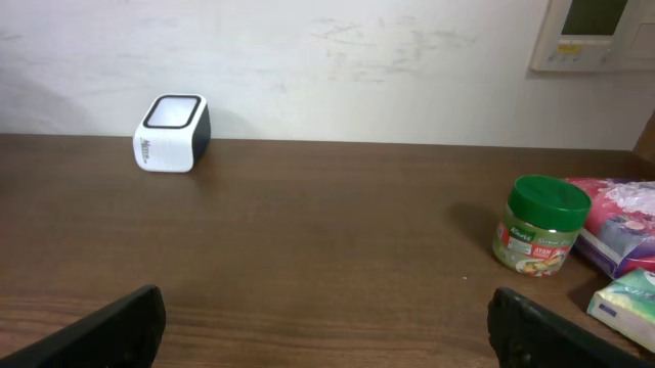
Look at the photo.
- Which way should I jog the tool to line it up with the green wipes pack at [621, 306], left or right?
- Right.
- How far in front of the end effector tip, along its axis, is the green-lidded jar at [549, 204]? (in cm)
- 19.0 cm.
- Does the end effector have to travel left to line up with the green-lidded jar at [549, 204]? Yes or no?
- No.
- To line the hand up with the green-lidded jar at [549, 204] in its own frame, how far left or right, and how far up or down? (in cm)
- Right 20.0 cm; down 6.9 cm.
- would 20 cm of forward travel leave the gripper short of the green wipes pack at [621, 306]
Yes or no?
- No.
